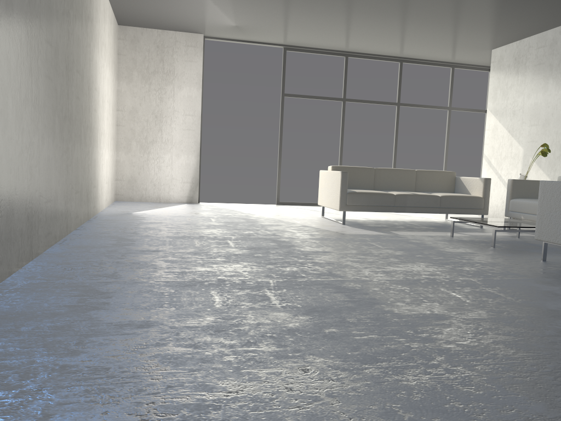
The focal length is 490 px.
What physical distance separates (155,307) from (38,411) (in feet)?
2.85

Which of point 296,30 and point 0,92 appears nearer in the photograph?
point 0,92

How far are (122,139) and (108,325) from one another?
572cm

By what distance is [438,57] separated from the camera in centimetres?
788

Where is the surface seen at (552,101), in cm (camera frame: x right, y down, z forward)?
(341, -136, 609)

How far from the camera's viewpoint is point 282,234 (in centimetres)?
439

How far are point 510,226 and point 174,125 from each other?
4852 mm

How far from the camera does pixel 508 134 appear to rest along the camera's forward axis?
22.5 ft

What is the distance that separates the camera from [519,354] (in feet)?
5.43

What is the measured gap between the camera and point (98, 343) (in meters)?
1.58

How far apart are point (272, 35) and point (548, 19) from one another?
3.55 metres

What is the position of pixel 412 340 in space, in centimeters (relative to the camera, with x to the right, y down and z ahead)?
(48, 47, 175)

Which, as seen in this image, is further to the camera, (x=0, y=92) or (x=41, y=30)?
(x=41, y=30)

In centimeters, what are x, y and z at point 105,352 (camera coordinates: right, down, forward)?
(-54, 44, 151)

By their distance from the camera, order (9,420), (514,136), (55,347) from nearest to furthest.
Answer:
1. (9,420)
2. (55,347)
3. (514,136)

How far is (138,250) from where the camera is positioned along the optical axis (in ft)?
10.7

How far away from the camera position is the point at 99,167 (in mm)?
5441

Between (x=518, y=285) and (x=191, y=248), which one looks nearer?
(x=518, y=285)

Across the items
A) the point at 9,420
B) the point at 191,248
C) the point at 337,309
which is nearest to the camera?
the point at 9,420

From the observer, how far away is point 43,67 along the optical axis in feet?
9.62

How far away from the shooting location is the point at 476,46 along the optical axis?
7108mm

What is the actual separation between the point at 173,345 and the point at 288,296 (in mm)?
786

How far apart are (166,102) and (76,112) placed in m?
3.20
